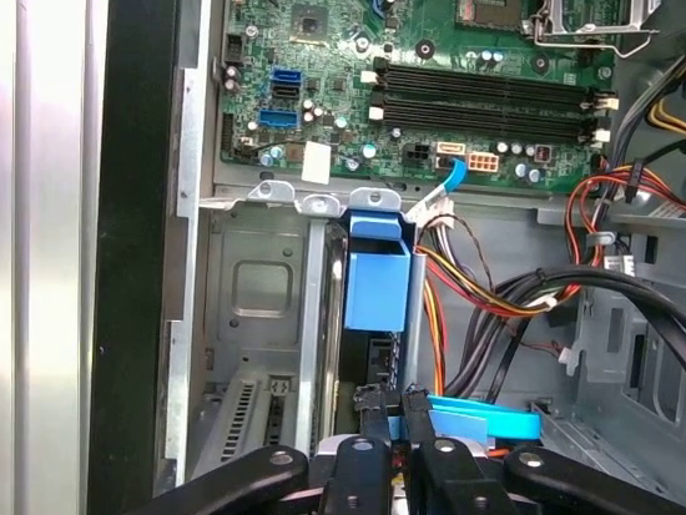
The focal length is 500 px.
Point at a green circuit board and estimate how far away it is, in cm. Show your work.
Location: (307, 19)
Edges: (226, 34), (612, 59)
Size in the image = sqrt((612 - 226)^2 + (59 - 34)^2) = 387 px
Physical size: about 24.6 cm
Depth = focal length * physical size / size in the image = 500 * 24.6 / 387 = 31.8 cm
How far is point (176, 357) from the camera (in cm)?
15.5
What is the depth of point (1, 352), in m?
0.313
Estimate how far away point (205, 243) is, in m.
0.303
